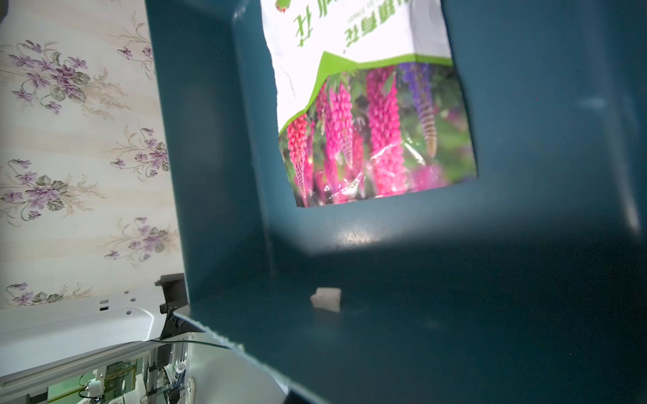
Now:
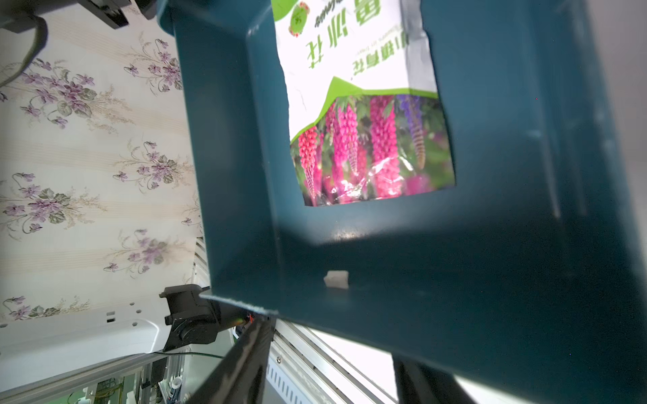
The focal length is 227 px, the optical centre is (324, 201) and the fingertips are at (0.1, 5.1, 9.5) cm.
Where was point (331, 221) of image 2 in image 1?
[325, 225]
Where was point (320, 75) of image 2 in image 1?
[310, 52]
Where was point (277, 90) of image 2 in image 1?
[265, 76]
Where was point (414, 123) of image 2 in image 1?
[421, 99]
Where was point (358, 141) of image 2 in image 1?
[353, 127]
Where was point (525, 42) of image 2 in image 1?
out of view
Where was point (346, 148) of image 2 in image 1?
[339, 137]
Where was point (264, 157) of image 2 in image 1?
[253, 154]
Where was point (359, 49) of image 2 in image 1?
[352, 13]
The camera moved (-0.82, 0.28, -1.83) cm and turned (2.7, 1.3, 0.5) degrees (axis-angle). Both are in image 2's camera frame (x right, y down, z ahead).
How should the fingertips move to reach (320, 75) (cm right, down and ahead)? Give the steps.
Same point in image 1: (310, 52)
Lens distortion: small
Corrected for the turn = (310, 52) rotated by (-2.7, -1.3, -0.5) degrees = (304, 67)
Parallax in x = 304 - 320 = -16 px
Pixels from centre = 304 - 324 = -20 px
Depth = (focal length * move right - pixels from centre * move ahead) / parallax = (227 * (-0.82) - (-20) * (-1.83)) / (-16) = (-186.14 - 36.6) / (-16) = -222.74 / (-16) = 13.9 cm
Right of the camera: about -0.2 cm
Down from the camera: about -7.2 cm
Offset = (right, down, depth) - fingertips = (-0.2, -7.2, 13.9) - (0.1, 5.1, 9.5) = (-0.3, -12.3, 4.4) cm
Would the fingertips close on that exact spot? no
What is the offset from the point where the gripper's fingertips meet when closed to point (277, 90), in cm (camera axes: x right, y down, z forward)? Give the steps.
Same point in image 1: (265, 76)
Lens distortion: small
Corrected for the turn = (265, 76) rotated by (-2.7, -1.3, -0.5) degrees = (260, 89)
Parallax in x = 260 - 277 = -17 px
Pixels from centre = 260 - 324 = -64 px
Depth = (focal length * move right - pixels from centre * move ahead) / parallax = (227 * (-0.82) - (-64) * (-1.83)) / (-17) = (-186.14 - 117.12) / (-17) = -303.26 / (-17) = 17.8 cm
Right of the camera: about -3.7 cm
Down from the camera: about -8.1 cm
Offset = (right, down, depth) - fingertips = (-3.7, -8.1, 17.8) - (0.1, 5.1, 9.5) = (-3.8, -13.2, 8.3) cm
Would the fingertips close on that exact spot? no
